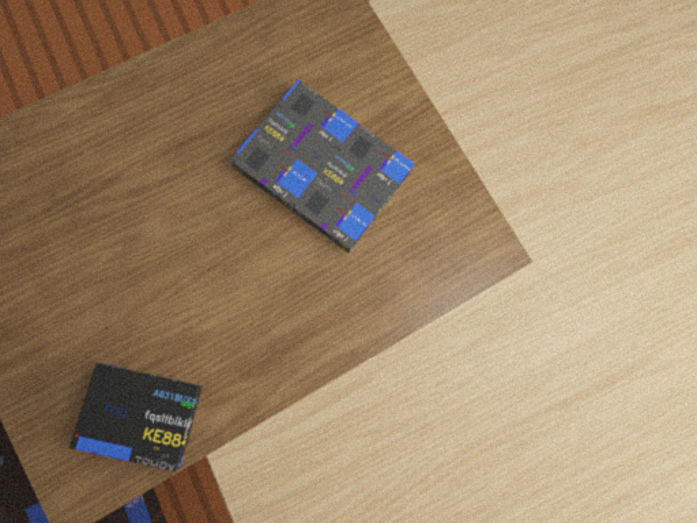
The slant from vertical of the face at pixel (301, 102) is 90 degrees.
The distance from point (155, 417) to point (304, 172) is 10.6 inches.
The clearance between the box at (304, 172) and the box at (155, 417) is 7.4 inches.
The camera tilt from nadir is 12 degrees.
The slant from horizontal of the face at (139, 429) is 0 degrees.
